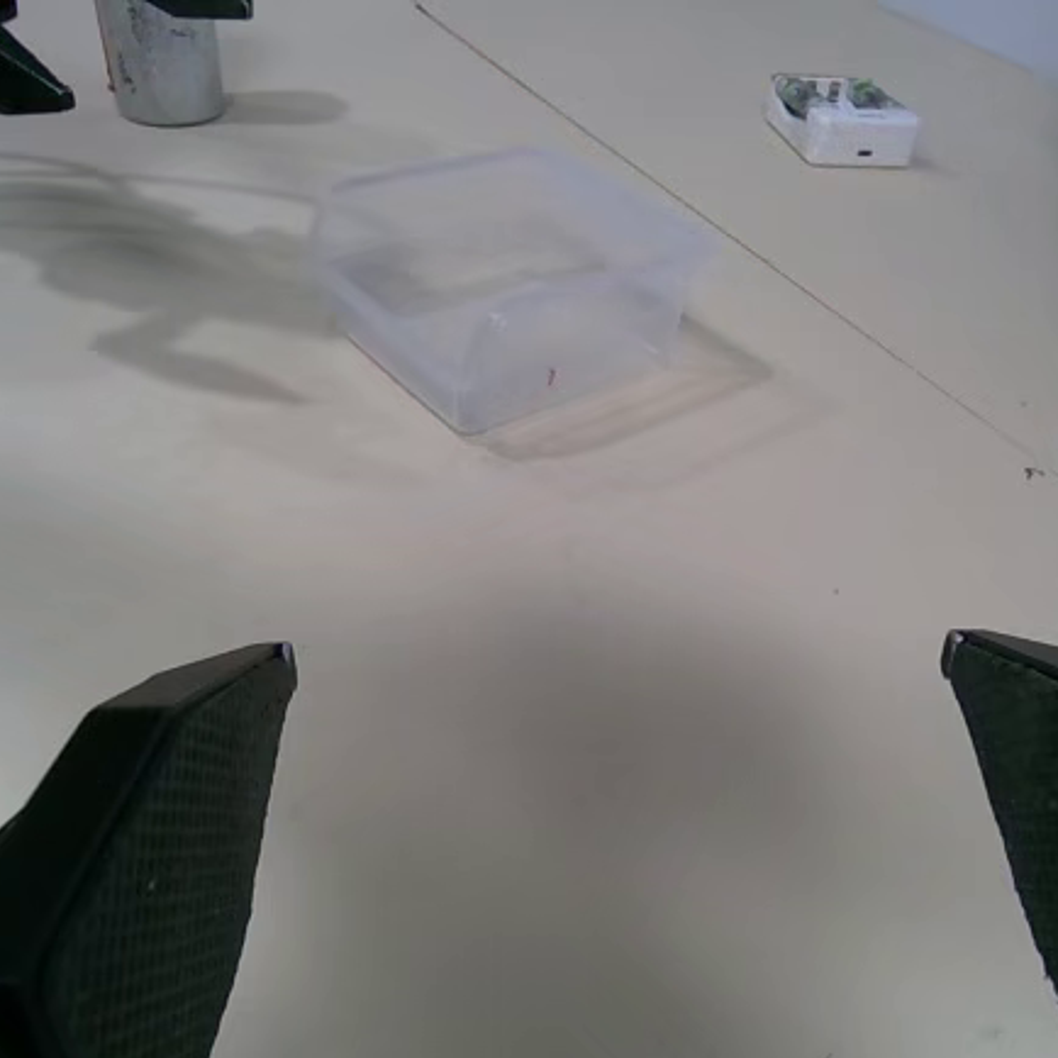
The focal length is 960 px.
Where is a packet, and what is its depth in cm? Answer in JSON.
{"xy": [839, 118], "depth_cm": 47.9}
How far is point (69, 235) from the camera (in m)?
0.364
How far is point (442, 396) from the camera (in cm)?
29.8
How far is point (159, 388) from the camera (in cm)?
30.3
